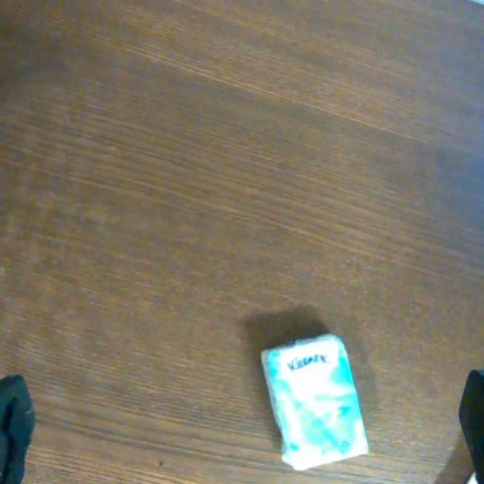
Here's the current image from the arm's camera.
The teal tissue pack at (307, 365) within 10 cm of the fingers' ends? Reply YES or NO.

NO

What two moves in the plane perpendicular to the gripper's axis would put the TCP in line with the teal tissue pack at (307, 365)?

right: 3.6 cm, then down: 12.1 cm

